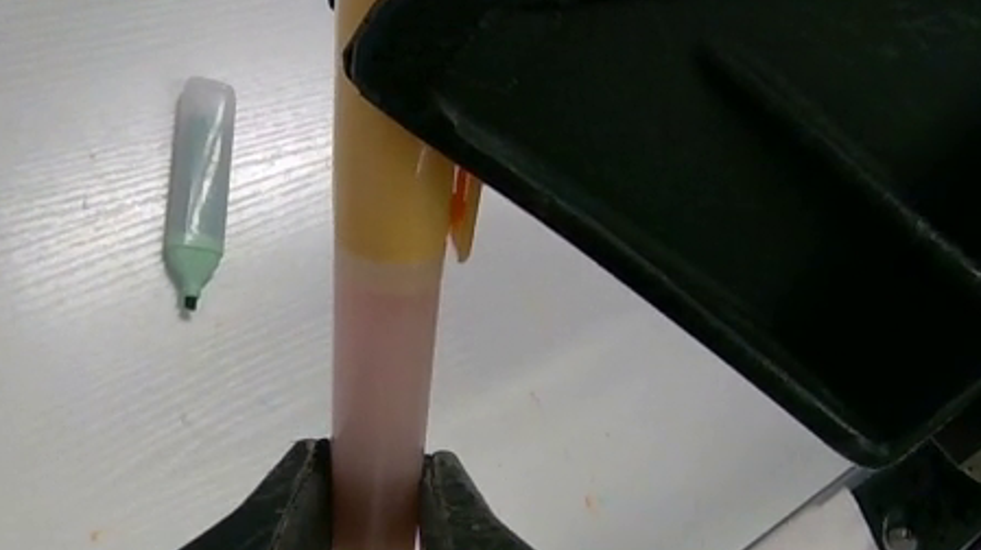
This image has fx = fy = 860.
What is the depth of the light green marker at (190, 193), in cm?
36.2
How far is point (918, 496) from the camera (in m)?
0.53
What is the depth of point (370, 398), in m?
0.12
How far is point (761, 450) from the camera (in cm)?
48.9
